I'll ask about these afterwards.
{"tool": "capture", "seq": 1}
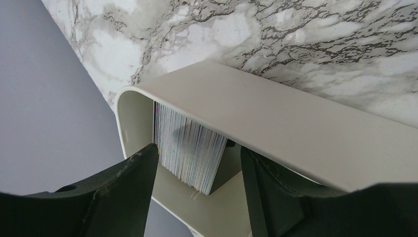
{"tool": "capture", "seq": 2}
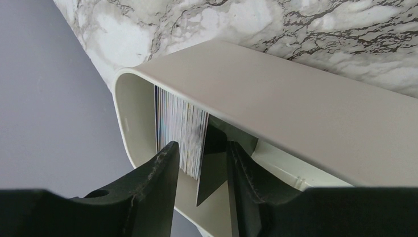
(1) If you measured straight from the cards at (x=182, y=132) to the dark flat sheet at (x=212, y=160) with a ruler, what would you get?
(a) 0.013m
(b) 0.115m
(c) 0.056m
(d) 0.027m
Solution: d
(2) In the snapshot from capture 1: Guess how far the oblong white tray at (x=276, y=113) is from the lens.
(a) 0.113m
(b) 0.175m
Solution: a
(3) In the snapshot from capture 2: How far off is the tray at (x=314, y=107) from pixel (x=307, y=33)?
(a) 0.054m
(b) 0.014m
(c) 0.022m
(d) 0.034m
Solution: a
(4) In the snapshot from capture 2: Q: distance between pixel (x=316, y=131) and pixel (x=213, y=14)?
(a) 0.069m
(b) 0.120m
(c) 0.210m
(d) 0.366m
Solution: b
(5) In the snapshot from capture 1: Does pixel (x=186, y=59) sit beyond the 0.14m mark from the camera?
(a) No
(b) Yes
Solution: b
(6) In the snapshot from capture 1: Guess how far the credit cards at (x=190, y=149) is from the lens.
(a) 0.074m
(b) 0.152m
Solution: b
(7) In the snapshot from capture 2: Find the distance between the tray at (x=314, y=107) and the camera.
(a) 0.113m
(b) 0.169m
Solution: a
